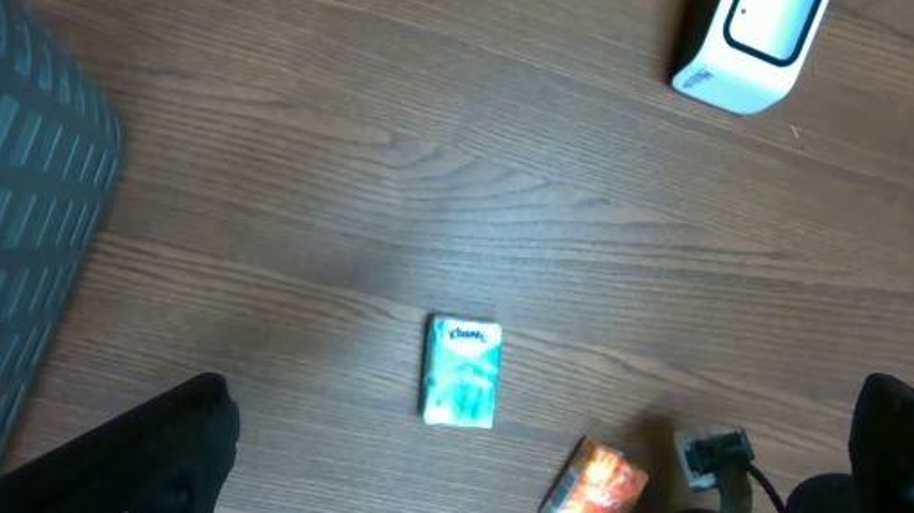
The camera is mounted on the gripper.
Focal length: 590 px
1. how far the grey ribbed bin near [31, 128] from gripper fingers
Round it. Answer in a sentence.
The Euclidean distance from the gripper fingertips to the grey ribbed bin is 27 cm.
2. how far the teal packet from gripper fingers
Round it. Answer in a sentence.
The Euclidean distance from the gripper fingertips to the teal packet is 34 cm.
